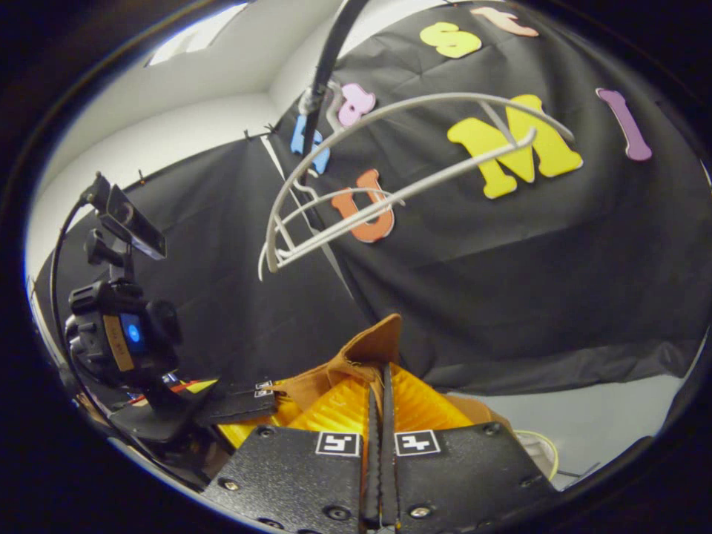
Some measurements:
Along the camera's viewing axis, the surface at (495, 266) is sixty-nine centimetres out.
The depth gap between the surface at (470, 331) and the farther surface at (316, 345) is thirty-six centimetres.
Looking at the surface at (396, 216) and the surface at (293, 349), the one further back is the surface at (293, 349).
From the viewpoint of this photo, the surface at (452, 115) is fifty-seven centimetres away.
Measured in 3D, the distance from the surface at (470, 331) to the surface at (350, 276) is sixty-one centimetres.
The picture puts the surface at (350, 276) at a depth of one hundred fourteen centimetres.
